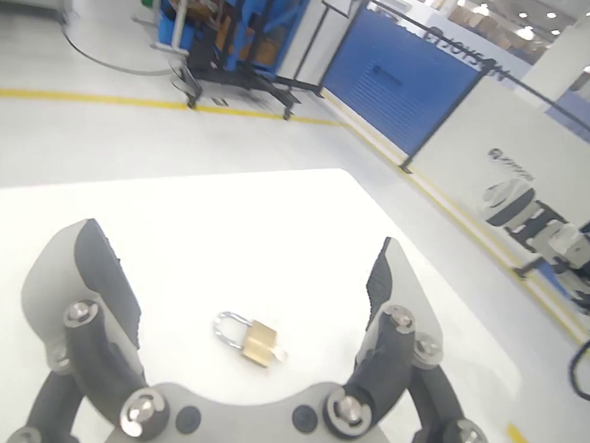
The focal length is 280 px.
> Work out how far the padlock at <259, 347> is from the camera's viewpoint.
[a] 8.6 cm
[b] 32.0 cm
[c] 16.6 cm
b
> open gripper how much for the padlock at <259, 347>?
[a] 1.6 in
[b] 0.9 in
a
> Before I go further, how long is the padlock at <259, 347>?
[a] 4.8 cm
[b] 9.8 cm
b
